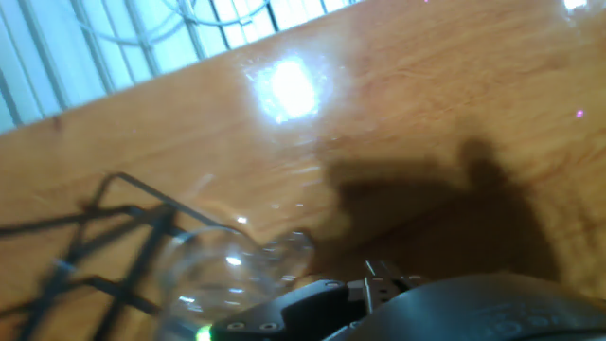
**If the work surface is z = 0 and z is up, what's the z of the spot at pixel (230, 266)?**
0.0 cm

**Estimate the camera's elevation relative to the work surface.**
38.7 cm

